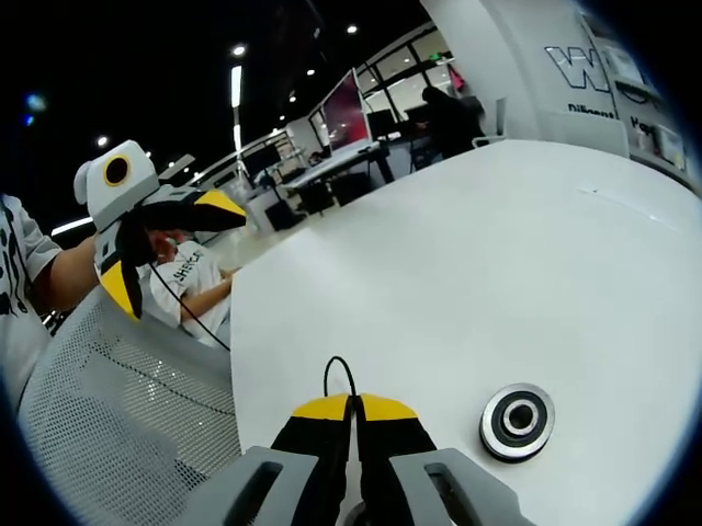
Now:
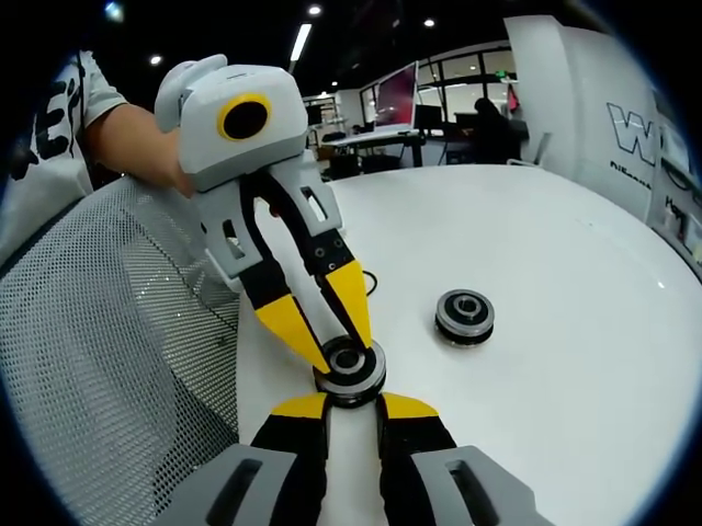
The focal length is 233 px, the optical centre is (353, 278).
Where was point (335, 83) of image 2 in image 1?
[282, 117]
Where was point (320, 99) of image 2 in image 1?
[273, 136]
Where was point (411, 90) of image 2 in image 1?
[358, 100]
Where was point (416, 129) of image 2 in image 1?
[375, 142]
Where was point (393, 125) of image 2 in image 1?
[350, 144]
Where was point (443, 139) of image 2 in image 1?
[403, 140]
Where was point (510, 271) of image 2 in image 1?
[549, 305]
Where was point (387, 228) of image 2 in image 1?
[382, 286]
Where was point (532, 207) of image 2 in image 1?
[531, 193]
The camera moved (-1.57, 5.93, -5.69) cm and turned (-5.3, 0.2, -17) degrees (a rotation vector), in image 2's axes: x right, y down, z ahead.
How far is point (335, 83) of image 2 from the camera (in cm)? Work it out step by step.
Same point in image 1: (282, 117)
Lens distortion: too large to triangulate
Estimated depth: about 365.0 cm
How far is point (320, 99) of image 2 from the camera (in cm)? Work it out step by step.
Same point in image 1: (273, 136)
Lens distortion: too large to triangulate
Estimated depth: about 384.2 cm
